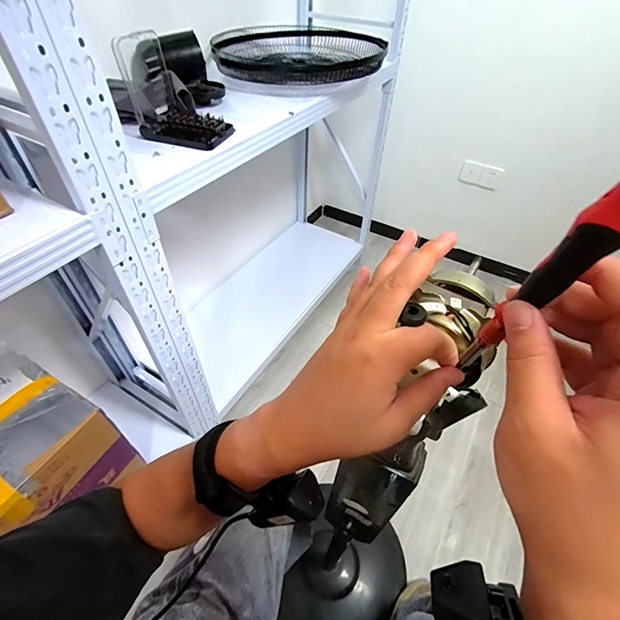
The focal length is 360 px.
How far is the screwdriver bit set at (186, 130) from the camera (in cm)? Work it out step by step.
Endpoints: (140, 125), (226, 139)
Actual size: about 17.7 cm
Size in the image = sqrt((226 - 140)^2 + (139 - 125)^2) = 87 px
Depth = focal length * actual size / size in the image = 360 * 17.7 / 87 = 73.2 cm
